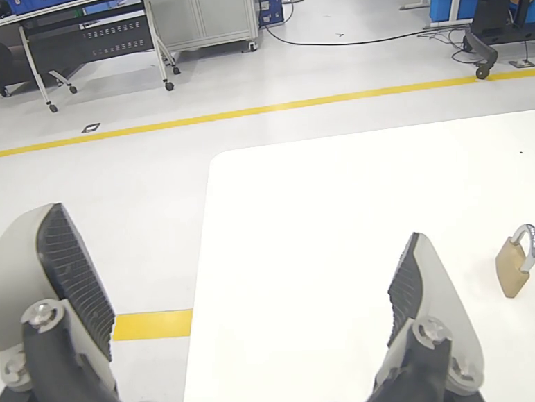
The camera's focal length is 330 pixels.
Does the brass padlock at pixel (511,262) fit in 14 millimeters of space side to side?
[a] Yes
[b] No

b

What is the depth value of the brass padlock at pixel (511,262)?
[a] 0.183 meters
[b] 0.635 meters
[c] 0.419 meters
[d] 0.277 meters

d

